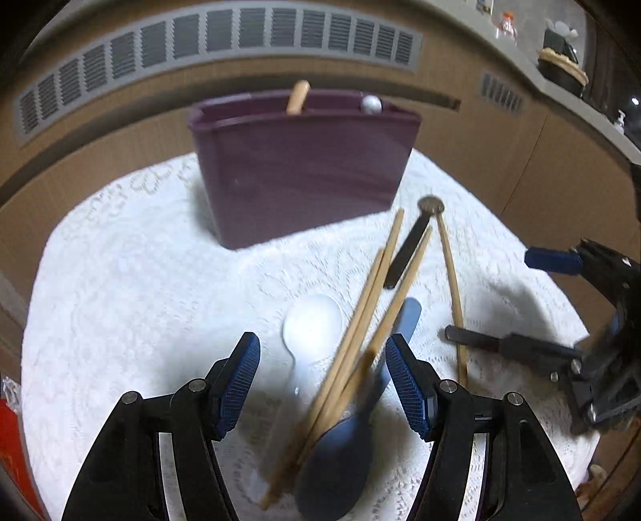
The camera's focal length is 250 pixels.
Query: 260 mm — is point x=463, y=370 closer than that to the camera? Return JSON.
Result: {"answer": true}
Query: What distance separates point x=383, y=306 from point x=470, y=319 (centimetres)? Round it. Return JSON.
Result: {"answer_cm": 8}
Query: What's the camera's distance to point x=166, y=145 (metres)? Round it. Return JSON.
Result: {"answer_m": 0.23}
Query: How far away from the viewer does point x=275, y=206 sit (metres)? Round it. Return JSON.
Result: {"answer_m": 0.18}
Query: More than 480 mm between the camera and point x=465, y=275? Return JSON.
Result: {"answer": false}
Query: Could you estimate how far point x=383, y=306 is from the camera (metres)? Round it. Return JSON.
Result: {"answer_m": 0.17}
